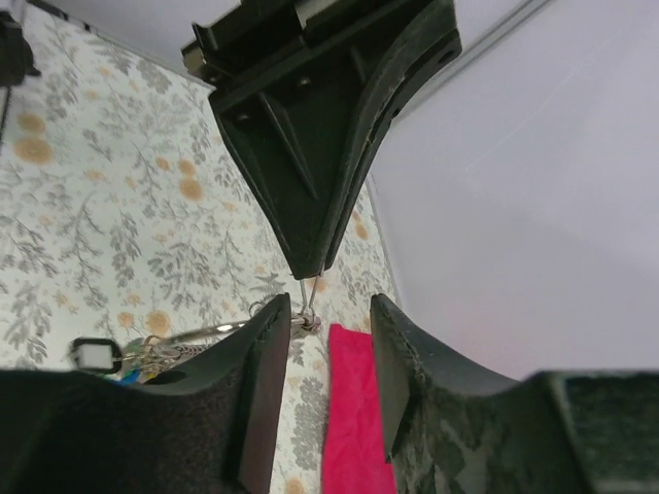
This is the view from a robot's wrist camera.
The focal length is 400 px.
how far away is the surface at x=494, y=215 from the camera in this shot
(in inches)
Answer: Maybe 31.1 inches.
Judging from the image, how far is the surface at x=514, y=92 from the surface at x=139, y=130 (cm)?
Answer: Estimated: 69.7 centimetres.
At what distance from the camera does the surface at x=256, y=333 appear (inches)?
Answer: Roughly 4.0 inches.
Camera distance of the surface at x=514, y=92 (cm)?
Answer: Looks like 80.0 centimetres.
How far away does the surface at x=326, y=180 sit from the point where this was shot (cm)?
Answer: 16.8 centimetres from the camera.
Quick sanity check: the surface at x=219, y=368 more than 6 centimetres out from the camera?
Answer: Yes
